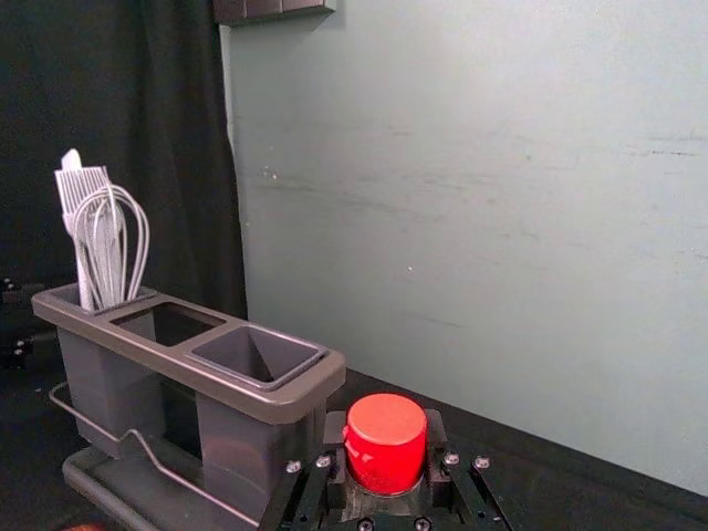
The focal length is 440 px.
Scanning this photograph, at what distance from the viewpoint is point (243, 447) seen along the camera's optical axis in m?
0.23

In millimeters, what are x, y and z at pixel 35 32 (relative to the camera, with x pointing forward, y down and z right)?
(703, -380, -515)

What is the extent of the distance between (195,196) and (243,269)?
20.2 cm

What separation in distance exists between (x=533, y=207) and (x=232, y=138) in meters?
0.64

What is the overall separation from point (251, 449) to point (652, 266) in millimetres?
607

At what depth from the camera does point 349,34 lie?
74.9cm

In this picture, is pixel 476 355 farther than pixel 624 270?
Yes

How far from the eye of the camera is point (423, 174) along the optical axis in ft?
2.44

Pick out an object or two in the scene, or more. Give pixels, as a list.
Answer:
- red cap (384, 438)

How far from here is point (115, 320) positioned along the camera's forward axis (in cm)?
27.7

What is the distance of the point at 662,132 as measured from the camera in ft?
1.83

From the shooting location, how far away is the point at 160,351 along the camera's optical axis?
0.781 feet

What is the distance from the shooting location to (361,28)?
73.4 centimetres

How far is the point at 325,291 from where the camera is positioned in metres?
0.92

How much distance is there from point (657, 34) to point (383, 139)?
403 mm

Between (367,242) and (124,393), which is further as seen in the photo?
(367,242)

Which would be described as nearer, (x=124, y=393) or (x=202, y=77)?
(x=124, y=393)

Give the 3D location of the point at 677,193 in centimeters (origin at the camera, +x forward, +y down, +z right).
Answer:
(56.5, -9.6, 42.5)
